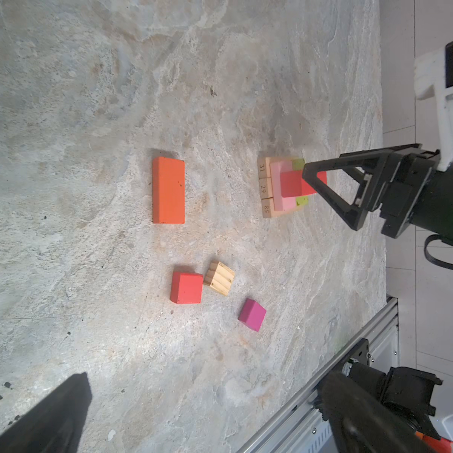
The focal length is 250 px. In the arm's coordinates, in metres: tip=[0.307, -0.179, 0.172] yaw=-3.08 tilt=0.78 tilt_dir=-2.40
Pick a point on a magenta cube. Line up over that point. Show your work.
Magenta cube: at (251, 316)
Going straight down, the gripper lands at: (91, 302)
Error right in the picture ≈ 0.194 m
Error up in the picture ≈ -0.046 m
Picture right, in the arm's axes = (cos(yaw), sin(yaw)) = (cos(-3.08), sin(-3.08)) = (-0.998, -0.062)
Picture up, in the arm's axes = (-sin(yaw), cos(yaw)) = (0.062, -0.998)
Move = error right × picture right + error up × picture up = 0.194 × (-0.998, -0.062) + (-0.046) × (0.062, -0.998) = (-0.196, 0.034) m
New position = tip + move = (0.307, -0.179) + (-0.196, 0.034) = (0.111, -0.145) m
Length of the move = √((-0.196)² + 0.034²) = 0.199 m
Already lined up (within 0.02 m)? 0.199 ≥ 0.02, so no
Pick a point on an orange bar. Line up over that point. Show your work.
Orange bar: at (168, 168)
Going straight down, the gripper lands at: (91, 302)
Error right in the picture ≈ 0.067 m
Error up in the picture ≈ 0.115 m
Picture right, in the arm's axes = (cos(yaw), sin(yaw)) = (cos(-3.08), sin(-3.08)) = (-0.998, -0.062)
Picture up, in the arm's axes = (-sin(yaw), cos(yaw)) = (0.062, -0.998)
Move = error right × picture right + error up × picture up = 0.067 × (-0.998, -0.062) + 0.115 × (0.062, -0.998) = (-0.060, -0.119) m
New position = tip + move = (0.307, -0.179) + (-0.060, -0.119) = (0.247, -0.298) m
Length of the move = √((-0.060)² + (-0.119)²) = 0.133 m
Already lined up (within 0.02 m)? 0.133 ≥ 0.02, so no
